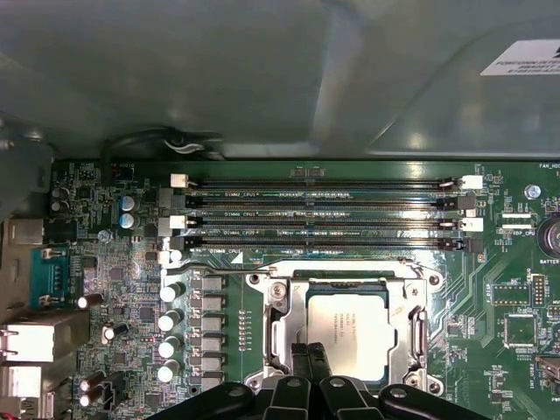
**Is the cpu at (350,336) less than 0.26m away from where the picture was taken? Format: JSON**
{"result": true}

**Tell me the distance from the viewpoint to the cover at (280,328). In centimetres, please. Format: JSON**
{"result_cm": 17.4}

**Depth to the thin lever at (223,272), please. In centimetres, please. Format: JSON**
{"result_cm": 18.3}

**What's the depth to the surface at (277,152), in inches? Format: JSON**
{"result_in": 7.2}

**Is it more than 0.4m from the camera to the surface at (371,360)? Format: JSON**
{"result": false}

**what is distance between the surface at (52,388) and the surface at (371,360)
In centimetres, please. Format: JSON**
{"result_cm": 15.7}

